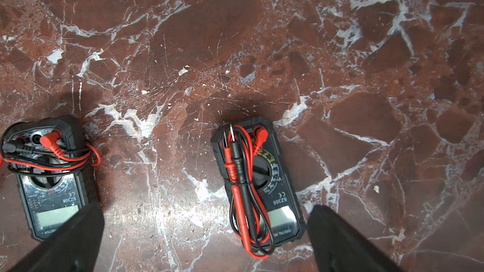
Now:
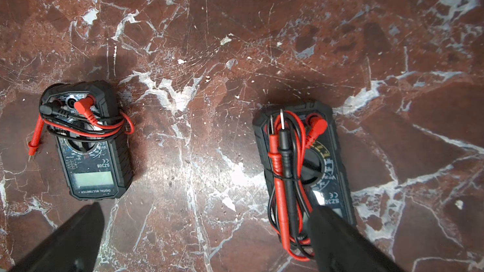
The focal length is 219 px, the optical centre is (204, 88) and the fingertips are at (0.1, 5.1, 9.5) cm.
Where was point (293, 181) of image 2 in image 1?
[247, 185]
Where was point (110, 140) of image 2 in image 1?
[77, 172]
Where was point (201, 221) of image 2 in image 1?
[171, 244]
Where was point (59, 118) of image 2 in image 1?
[22, 155]
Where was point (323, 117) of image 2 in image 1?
[265, 128]
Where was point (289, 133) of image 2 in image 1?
[238, 143]
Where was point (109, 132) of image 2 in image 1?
[75, 164]
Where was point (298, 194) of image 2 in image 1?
[252, 197]
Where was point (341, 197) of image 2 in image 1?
[288, 195]
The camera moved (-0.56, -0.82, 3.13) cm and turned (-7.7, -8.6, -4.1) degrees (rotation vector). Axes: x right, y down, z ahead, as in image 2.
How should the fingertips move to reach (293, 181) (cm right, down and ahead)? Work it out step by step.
Match in image 1: (247, 185)
Lens distortion: small
Without the rotation = (247, 185) rotated by (7.7, 8.6, 4.1) degrees = (273, 158)
Shift in y = 158 - 181 = -23 px
Pixels from centre = 158 - 88 = 70 px
Depth = (focal length * move down - pixels from centre * move ahead) / shift = (219 * (-0.82) - 70 * 3.13) / (-23) = (-179.58 - 219.1) / (-23) = -398.68 / (-23) = 17.3 cm
Right of the camera: about 7.1 cm
Down from the camera: about 6.8 cm
Offset = (right, down, depth) - fingertips = (7.1, 6.8, 17.3) - (0.1, 5.1, 9.5) = (7.0, 1.7, 7.8) cm
Would the fingertips close on that exact spot? no
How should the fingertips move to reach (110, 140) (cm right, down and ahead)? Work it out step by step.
Match in image 1: (77, 172)
Lens distortion: small, but non-square pixels can throw off triangulation
Depth: about 22.1 cm
Right of the camera: about -9.4 cm
Down from the camera: about 4.9 cm
Offset = (right, down, depth) - fingertips = (-9.4, 4.9, 22.1) - (0.1, 5.1, 9.5) = (-9.5, -0.2, 12.6) cm
Would the fingertips close on that exact spot? no
